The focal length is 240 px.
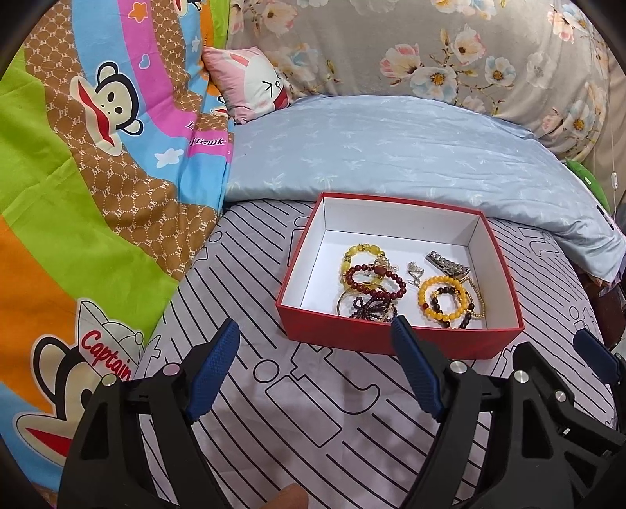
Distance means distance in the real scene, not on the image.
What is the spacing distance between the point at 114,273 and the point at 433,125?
90.8 centimetres

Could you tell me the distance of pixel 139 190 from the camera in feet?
1.04

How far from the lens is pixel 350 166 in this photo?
426 mm

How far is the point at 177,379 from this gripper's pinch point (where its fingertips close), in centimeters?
8.2

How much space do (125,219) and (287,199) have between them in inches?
10.87

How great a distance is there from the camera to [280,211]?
1.292 feet

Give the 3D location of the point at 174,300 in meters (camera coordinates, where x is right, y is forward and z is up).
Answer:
(-0.184, 0.279, -0.062)

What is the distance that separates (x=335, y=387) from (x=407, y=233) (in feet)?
0.75

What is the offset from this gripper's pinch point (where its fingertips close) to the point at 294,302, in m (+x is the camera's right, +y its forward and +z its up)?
(-0.018, 0.110, -0.014)

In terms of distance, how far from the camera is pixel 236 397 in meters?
0.19

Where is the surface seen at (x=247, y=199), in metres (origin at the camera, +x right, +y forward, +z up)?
(-0.119, 0.421, 0.101)

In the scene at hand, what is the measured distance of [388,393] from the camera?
0.19 metres

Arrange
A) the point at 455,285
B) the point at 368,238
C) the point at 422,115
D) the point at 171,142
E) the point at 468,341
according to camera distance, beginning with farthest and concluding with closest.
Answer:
the point at 422,115 > the point at 171,142 > the point at 368,238 > the point at 455,285 > the point at 468,341

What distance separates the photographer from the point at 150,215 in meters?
0.32

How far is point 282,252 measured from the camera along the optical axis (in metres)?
0.33

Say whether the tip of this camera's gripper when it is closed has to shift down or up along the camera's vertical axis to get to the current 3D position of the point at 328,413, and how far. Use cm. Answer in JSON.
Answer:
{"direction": "down", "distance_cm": 10.7}

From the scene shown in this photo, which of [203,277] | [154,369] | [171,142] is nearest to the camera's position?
[154,369]

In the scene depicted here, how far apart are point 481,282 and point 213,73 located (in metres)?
0.96

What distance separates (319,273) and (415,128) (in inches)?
23.66

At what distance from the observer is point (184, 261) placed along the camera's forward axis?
0.37 metres

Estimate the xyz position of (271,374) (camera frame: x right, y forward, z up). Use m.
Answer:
(-0.040, 0.211, -0.116)

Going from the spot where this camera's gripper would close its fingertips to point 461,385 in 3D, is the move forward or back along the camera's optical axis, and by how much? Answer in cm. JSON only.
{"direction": "back", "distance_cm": 7.4}

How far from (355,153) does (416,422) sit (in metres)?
0.47

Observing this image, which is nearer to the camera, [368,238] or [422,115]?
[368,238]

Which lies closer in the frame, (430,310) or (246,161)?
(430,310)

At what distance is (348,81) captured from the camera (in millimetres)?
861
